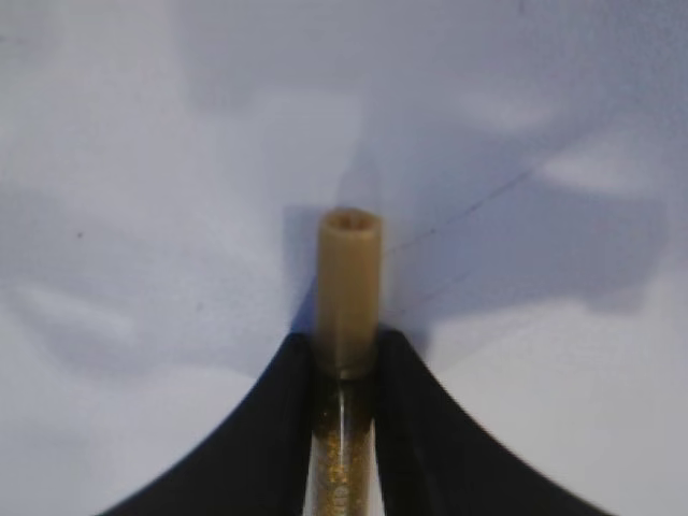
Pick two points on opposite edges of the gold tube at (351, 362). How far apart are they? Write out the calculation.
Physical span ≈ 1.2 cm
Opposite edges: (316, 361), (373, 364)
Span in the image = √((373 − 316)² + (364 − 361)²) = 57 px
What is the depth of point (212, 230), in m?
0.111
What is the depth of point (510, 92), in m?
0.093
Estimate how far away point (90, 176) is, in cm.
10.8
